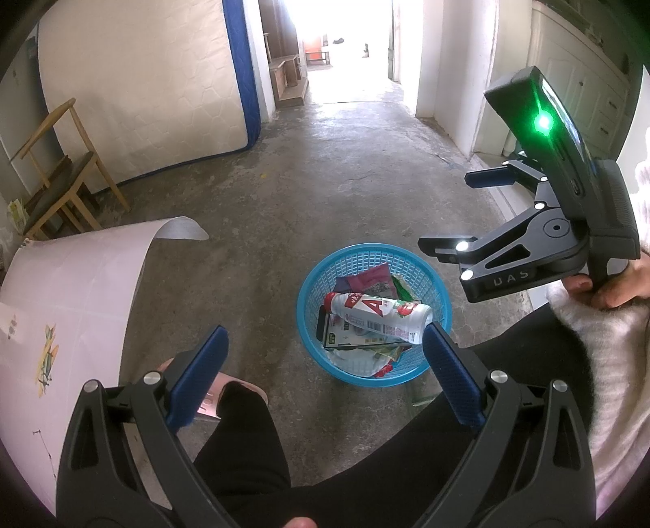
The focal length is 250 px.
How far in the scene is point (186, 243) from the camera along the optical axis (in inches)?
31.53

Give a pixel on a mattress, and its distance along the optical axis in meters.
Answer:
(142, 89), 0.750 meters

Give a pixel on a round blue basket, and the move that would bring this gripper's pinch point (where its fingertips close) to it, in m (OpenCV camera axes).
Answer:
(441, 286), offset (0.198, 0.013, 0.266)

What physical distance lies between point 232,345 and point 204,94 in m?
1.057

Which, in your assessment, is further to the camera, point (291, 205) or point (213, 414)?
point (291, 205)

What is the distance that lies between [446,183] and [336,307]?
0.735 metres

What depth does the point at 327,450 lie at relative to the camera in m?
0.424

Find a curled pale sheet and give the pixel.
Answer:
(73, 293)

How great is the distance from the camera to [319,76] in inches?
76.67

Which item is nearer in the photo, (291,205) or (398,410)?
(398,410)

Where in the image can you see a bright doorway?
[345, 41]

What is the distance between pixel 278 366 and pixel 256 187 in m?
0.693

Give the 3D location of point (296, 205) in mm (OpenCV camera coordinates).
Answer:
(-104, -188, 858)

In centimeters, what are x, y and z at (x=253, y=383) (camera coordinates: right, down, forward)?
(-17.3, 29.6, 52.5)

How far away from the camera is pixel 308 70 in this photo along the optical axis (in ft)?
7.120

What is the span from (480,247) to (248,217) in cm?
81.7

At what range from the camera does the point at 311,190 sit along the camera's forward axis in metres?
0.895

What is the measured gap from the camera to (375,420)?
456 mm

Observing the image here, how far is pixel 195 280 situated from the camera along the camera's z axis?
0.708 meters

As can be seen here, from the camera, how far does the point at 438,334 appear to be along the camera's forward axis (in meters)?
0.102

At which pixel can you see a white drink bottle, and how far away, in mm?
(376, 312), 389 mm

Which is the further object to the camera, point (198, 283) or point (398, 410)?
point (198, 283)
